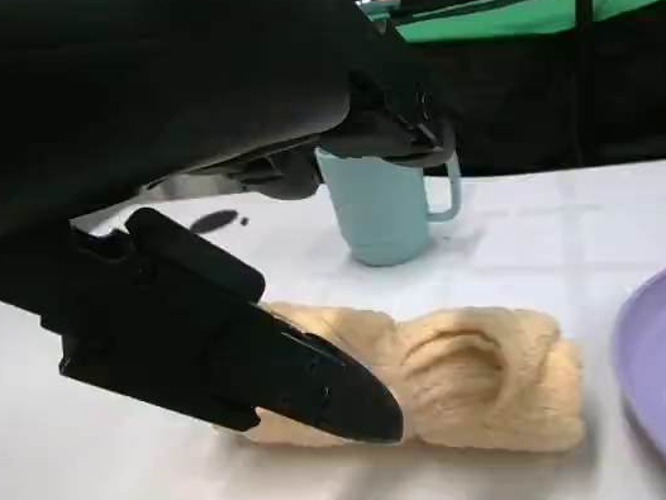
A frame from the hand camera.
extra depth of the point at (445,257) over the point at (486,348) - 20 cm.
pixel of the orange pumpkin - Orange pumpkin not found.
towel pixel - (453,377)
